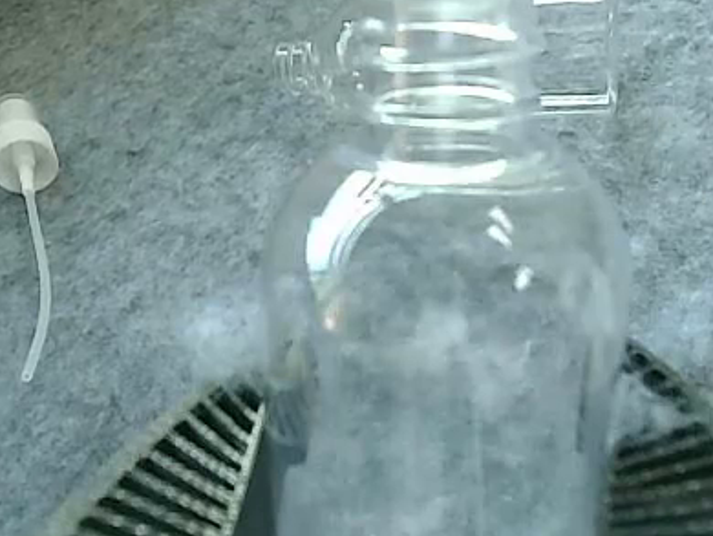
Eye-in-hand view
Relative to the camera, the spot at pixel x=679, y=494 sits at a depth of 3.6in.
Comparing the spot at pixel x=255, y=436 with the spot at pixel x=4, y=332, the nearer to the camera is the spot at pixel x=255, y=436.
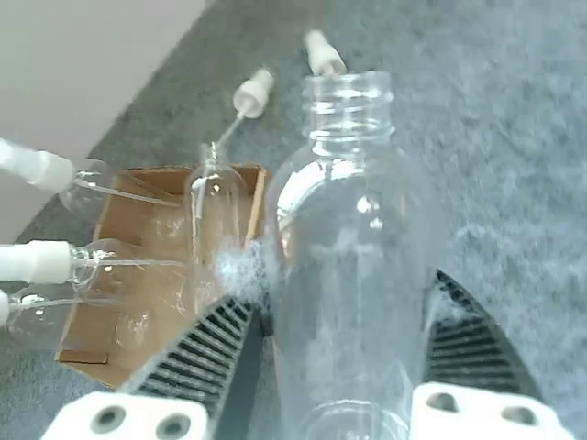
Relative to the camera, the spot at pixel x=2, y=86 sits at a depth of 14.2in.
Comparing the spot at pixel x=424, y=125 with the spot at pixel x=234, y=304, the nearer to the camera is the spot at pixel x=234, y=304.
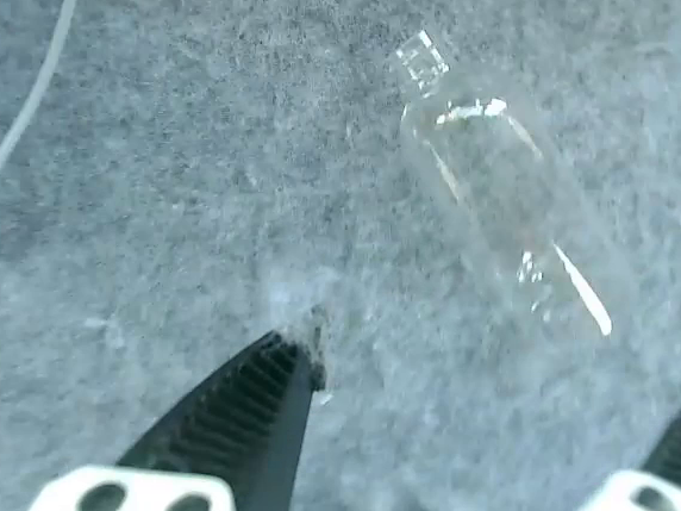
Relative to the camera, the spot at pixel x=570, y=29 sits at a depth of 7.6in.
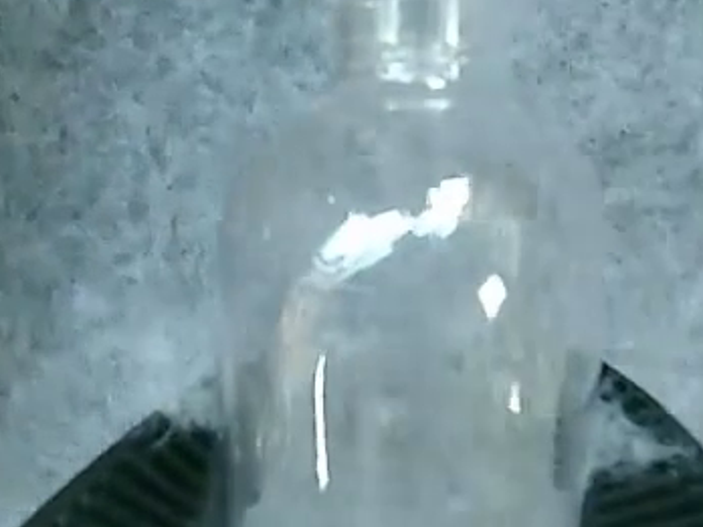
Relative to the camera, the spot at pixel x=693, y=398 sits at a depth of 6.4in.
